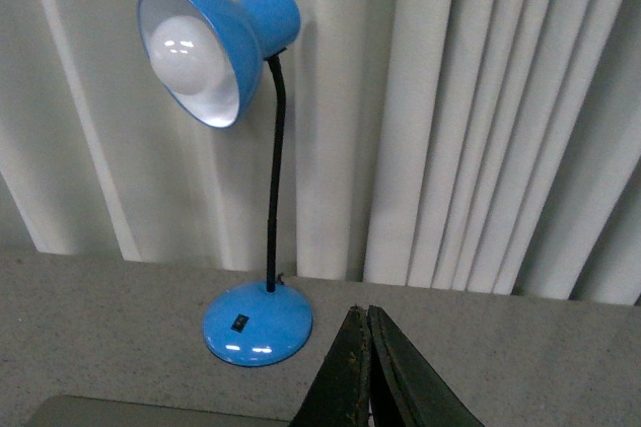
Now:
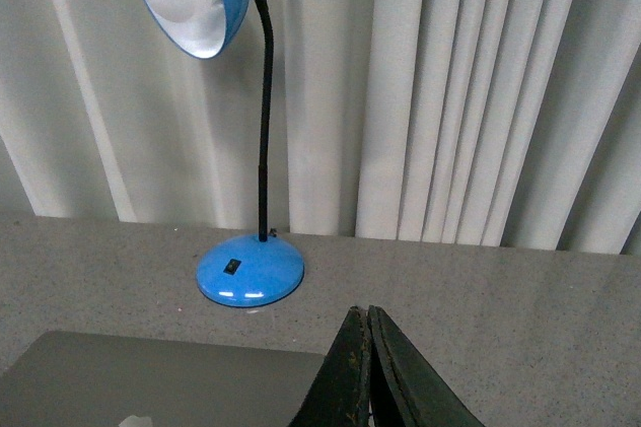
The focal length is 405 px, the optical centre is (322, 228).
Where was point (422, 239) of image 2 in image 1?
[432, 286]
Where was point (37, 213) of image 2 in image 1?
[38, 249]
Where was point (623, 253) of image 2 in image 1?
[637, 304]
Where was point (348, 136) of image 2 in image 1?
[359, 183]
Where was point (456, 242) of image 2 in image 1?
[467, 290]
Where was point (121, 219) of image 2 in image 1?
[124, 258]
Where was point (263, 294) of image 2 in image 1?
[271, 350]
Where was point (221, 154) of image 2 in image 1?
[228, 200]
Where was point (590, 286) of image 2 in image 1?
[604, 344]
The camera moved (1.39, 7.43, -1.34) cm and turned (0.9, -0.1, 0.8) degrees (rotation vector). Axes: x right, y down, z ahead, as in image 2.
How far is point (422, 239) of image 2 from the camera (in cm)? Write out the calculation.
Match in image 1: (432, 286)
Lens distortion: small
Without the rotation = (432, 286) rotated by (-0.9, 0.1, -0.8) degrees = (434, 291)
Shift in y = 291 - 239 = 52 px
Pixels from centre = 291 - 228 = 63 px
Depth = (focal length · move down - pixels from centre · move ahead) / shift = (405 · 7.43 - 63 · (-1.34)) / 52 = (3009.15 - (-84.42)) / 52 = 3093.57 / 52 = 59.5 cm
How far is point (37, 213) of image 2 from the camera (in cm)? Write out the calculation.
Match in image 1: (38, 249)
Lens distortion: small
Without the rotation = (38, 249) rotated by (-0.9, 0.1, -0.8) degrees = (39, 259)
Shift in y = 259 - 213 = 46 px
Pixels from centre = 259 - 228 = 31 px
Depth = (focal length · move down - pixels from centre · move ahead) / shift = (405 · 7.43 - 31 · (-1.34)) / 46 = (3009.15 - (-41.54)) / 46 = 3050.69 / 46 = 66.3 cm
